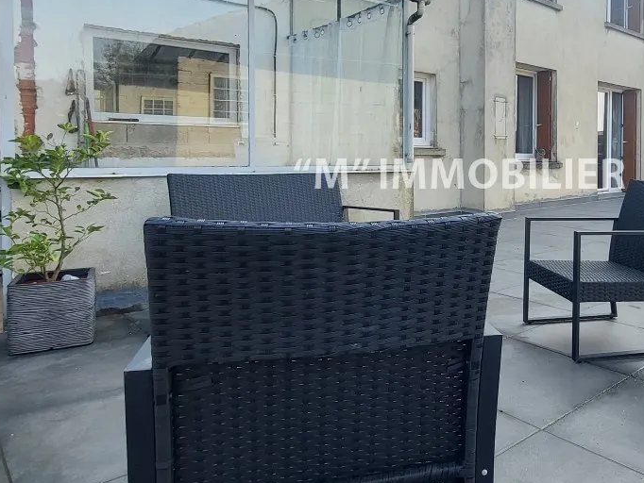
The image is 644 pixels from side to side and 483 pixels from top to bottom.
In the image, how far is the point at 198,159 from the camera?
5.09 meters

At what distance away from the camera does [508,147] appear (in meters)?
7.23

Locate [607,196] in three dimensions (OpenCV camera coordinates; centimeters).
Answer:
(543, -81, 904)

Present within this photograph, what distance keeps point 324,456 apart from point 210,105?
184 inches

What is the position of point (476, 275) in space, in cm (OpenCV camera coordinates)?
(32, 7, 105)

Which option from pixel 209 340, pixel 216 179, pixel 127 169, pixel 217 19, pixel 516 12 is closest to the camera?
pixel 209 340

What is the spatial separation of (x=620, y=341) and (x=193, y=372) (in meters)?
2.56

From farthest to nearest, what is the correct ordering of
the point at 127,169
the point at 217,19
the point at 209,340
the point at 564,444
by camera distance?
the point at 217,19, the point at 127,169, the point at 564,444, the point at 209,340

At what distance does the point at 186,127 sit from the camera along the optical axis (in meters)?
5.30

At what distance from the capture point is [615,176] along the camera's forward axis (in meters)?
9.66

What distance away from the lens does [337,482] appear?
1.14 meters

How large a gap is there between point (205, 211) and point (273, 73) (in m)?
2.41

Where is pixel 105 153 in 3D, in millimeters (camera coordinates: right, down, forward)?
(-1606, -733, 4632)

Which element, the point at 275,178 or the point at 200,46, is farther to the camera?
the point at 200,46

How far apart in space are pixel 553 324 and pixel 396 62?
3.51 m

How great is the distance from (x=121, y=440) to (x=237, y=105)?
142 inches

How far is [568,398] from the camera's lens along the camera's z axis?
7.29 feet

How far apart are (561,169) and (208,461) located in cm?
868

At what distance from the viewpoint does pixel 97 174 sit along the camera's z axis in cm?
409

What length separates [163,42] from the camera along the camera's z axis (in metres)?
5.04

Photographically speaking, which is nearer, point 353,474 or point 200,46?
point 353,474

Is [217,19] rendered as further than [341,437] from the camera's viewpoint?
Yes

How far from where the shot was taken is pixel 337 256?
97 cm
